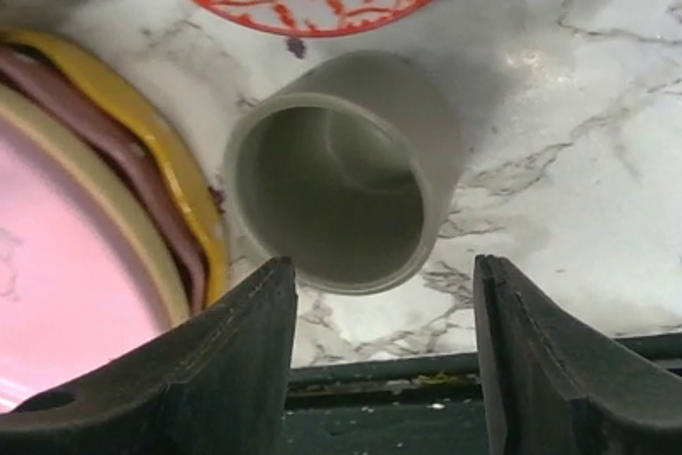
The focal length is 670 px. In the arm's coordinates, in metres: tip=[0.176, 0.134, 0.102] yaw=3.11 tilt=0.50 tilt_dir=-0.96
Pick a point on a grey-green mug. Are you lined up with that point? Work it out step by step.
Grey-green mug: pixel (343, 165)
Going straight down, the gripper lands at: (438, 194)
Offset right in the picture ≈ -0.046 m
Offset up in the picture ≈ -0.015 m (measured parallel to the ground, though from here the point appears above the landing spot)
Picture right, in the arm's axes = (cos(yaw), sin(yaw)) = (cos(3.11), sin(3.11)) = (-1.000, 0.032)
Picture up, in the arm's axes = (-sin(yaw), cos(yaw)) = (-0.032, -1.000)
Move = offset right · picture right + offset up · picture up = -0.046 · (-1.000, 0.032) + (-0.015) · (-0.032, -1.000) = (0.046, 0.014) m
Goal = tip + move = (0.176, 0.134) + (0.046, 0.014) = (0.222, 0.148) m
Length of the move = √(0.046² + 0.014²) = 0.048 m
Lined up (within 0.02 m)? 0.048 ≥ 0.02, so no
